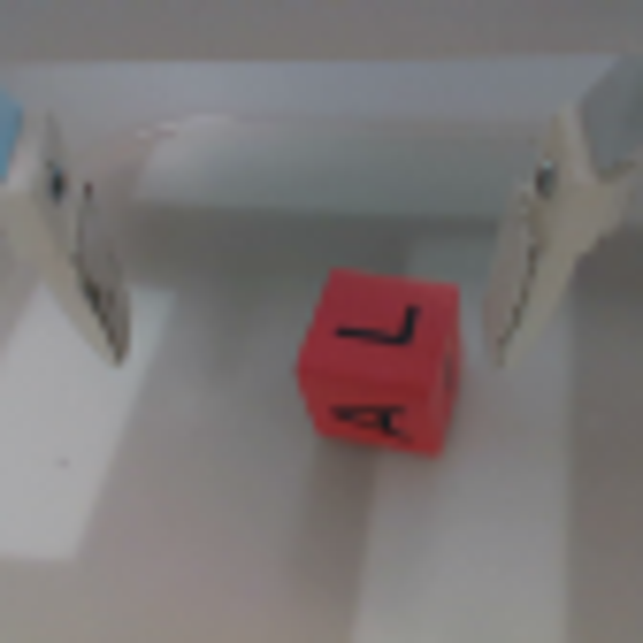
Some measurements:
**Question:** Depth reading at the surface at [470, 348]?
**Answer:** Roughly 0.236 metres.

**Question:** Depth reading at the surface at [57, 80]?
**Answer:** Roughly 0.295 metres.

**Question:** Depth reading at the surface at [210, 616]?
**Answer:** Roughly 0.200 metres.

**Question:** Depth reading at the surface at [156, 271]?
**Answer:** Roughly 0.269 metres.

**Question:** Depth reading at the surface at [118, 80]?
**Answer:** Roughly 0.302 metres.

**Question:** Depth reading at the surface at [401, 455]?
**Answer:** Roughly 0.219 metres.

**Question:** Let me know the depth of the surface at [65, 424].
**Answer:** Roughly 0.238 metres.

